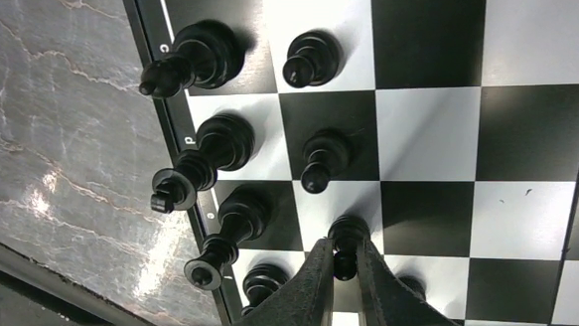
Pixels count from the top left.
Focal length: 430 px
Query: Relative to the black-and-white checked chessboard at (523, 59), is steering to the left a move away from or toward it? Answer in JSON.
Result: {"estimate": "away from"}
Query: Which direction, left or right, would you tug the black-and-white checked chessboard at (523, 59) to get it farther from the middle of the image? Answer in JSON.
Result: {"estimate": "right"}
